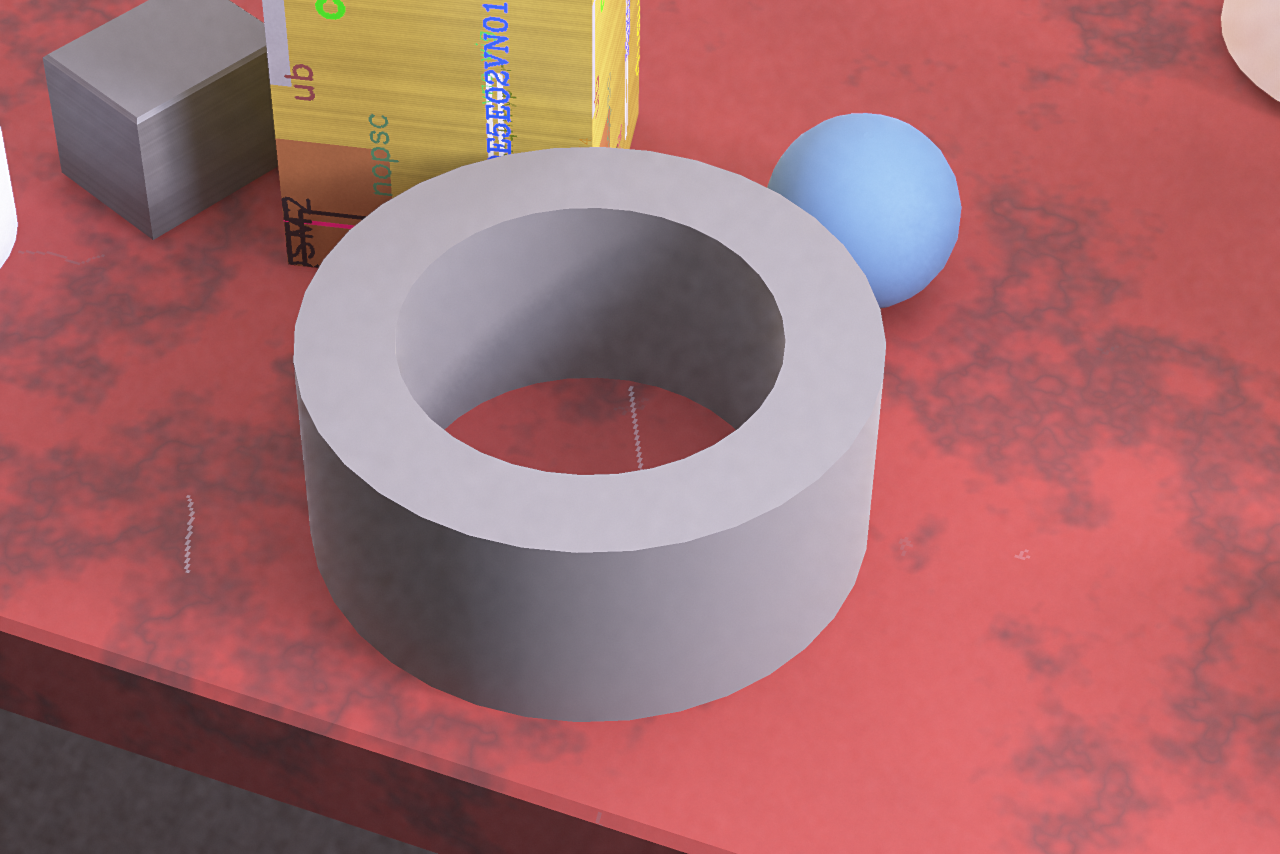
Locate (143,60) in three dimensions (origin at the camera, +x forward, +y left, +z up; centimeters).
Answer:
(64.5, 11.0, 8.1)

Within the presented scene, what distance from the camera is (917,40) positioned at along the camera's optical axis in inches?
27.99

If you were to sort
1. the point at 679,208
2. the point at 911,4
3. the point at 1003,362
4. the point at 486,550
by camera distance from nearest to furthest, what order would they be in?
the point at 486,550, the point at 679,208, the point at 1003,362, the point at 911,4

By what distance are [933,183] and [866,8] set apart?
0.116 m

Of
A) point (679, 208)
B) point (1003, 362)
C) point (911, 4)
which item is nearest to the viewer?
point (679, 208)

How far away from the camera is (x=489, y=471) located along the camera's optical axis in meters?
0.538

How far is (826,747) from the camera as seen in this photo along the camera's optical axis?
0.554 metres

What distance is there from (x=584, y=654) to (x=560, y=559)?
26 millimetres

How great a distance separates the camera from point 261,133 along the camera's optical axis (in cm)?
66.2

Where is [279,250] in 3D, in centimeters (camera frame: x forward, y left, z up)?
(65.3, 8.1, 4.0)

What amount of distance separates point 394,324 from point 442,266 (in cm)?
2.2

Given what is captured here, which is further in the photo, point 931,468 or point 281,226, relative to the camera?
point 281,226

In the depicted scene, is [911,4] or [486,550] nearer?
[486,550]

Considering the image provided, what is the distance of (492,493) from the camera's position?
53.4 cm

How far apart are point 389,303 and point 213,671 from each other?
80mm

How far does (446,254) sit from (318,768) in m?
0.105

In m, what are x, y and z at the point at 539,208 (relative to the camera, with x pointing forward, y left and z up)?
(0.591, 0.020, 0.045)

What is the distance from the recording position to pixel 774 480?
21.13 inches

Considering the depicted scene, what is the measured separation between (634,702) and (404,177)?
0.137 m

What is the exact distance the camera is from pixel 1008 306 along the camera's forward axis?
2.109 ft

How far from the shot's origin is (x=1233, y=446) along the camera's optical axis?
613 mm

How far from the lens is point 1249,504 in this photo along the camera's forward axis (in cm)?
60.1
